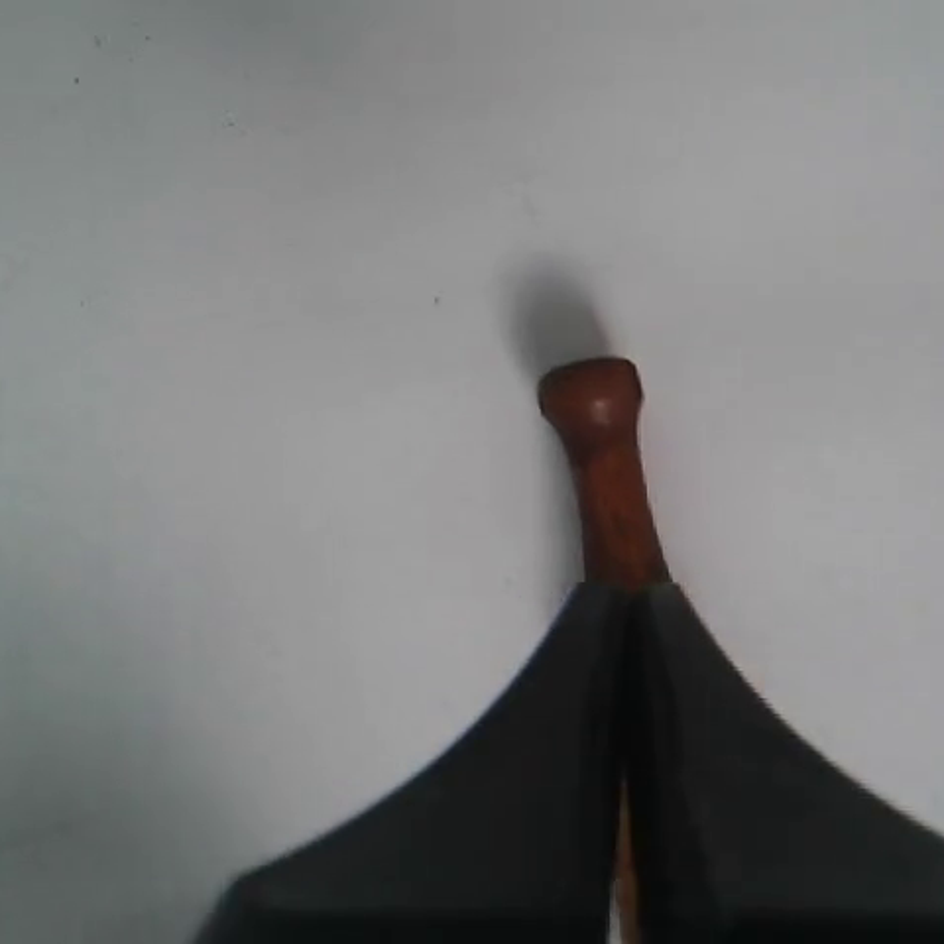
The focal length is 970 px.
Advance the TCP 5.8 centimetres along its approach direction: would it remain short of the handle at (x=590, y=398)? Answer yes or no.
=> Yes
